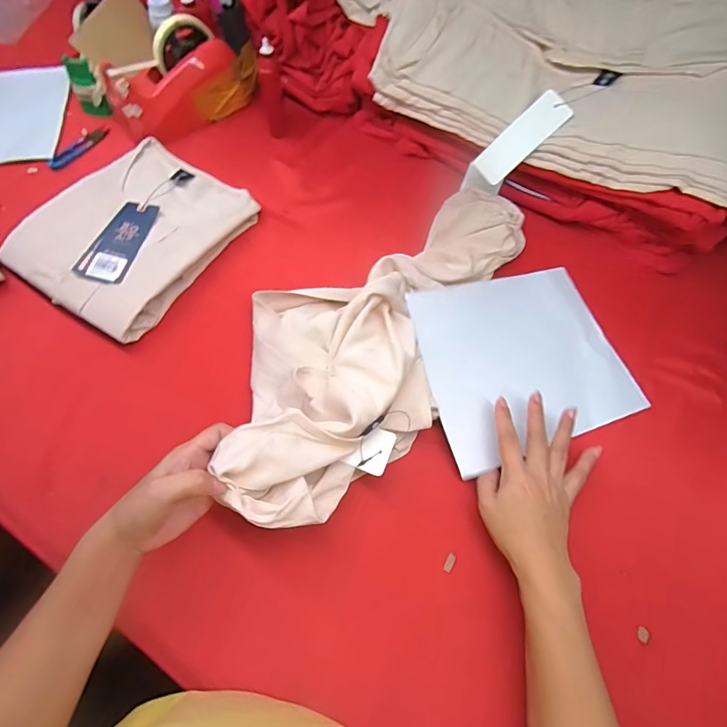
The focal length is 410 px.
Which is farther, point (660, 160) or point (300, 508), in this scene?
point (660, 160)

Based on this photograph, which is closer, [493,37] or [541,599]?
[541,599]

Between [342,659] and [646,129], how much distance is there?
0.657 meters

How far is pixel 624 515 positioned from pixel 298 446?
346 millimetres

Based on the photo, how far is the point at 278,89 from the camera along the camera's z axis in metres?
0.596

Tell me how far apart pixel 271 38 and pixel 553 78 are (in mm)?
400

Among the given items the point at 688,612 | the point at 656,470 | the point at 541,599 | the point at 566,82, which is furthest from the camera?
the point at 566,82

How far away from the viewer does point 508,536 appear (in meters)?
0.372

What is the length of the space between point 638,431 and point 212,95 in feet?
2.392

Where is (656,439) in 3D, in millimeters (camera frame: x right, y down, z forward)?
(331, 86, 464)

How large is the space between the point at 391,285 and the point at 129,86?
453mm

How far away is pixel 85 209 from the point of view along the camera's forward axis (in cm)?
50.4

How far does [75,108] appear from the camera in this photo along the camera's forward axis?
637mm

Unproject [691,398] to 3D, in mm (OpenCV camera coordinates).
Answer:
(386, 41, 484)

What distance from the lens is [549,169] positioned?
1.721 ft

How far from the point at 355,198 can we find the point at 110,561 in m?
0.529

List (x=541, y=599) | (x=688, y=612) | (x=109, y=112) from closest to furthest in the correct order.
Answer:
(x=541, y=599), (x=688, y=612), (x=109, y=112)

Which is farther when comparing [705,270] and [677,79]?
[705,270]

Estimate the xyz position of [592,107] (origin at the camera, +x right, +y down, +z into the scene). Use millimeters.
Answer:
(278, -310, 498)

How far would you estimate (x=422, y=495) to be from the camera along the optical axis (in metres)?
0.428

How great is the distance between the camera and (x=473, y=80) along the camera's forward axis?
0.542 m

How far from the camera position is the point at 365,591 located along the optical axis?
0.403 m

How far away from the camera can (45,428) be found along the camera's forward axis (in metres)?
0.433
